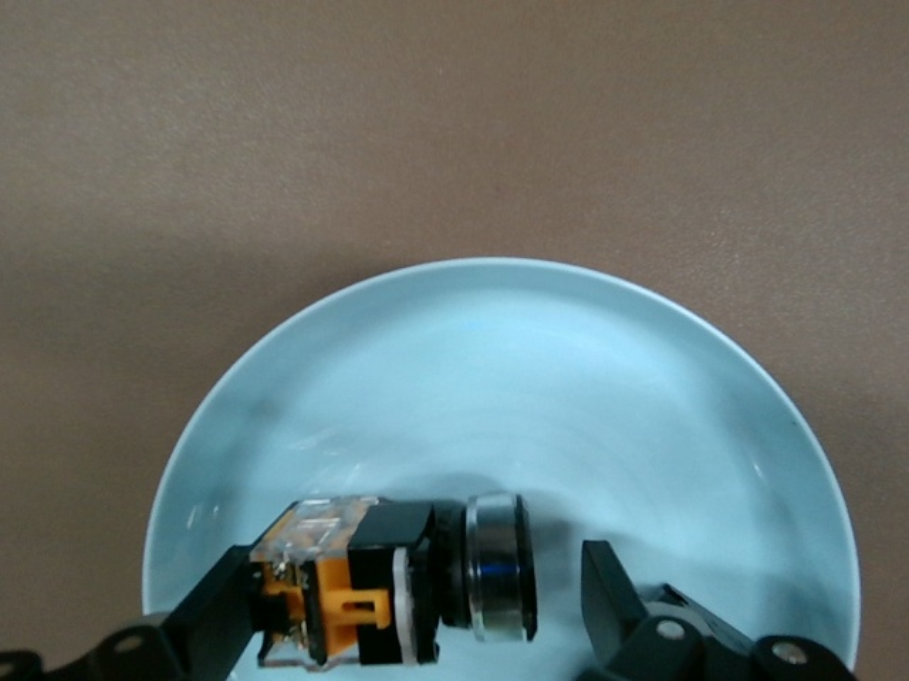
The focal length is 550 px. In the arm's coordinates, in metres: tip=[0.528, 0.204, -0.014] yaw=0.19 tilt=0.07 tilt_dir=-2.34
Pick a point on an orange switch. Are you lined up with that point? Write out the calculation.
Orange switch: pixel (391, 582)
Going straight down, the gripper lands at: (424, 554)
Offset right in the image ≈ -0.002 m
Offset up in the image ≈ 0.015 m (measured parallel to the ground, though from here the point appears below the landing spot)
Image right, in the arm's axes = (cos(yaw), sin(yaw)) = (cos(0.19), sin(0.19)) = (0.982, 0.189)
Image up, in the arm's axes = (-sin(yaw), cos(yaw)) = (-0.189, 0.982)
Move = offset right × image right + offset up × image up = -0.002 × (0.982, 0.189) + 0.015 × (-0.189, 0.982) = (-0.005, 0.014) m
New position = tip + move = (0.528, 0.204) + (-0.005, 0.014) = (0.523, 0.218) m
Length of the move = √((-0.005)² + 0.014²) = 0.015 m
Lined up (within 0.02 m)? 0.015 < 0.02, so yes
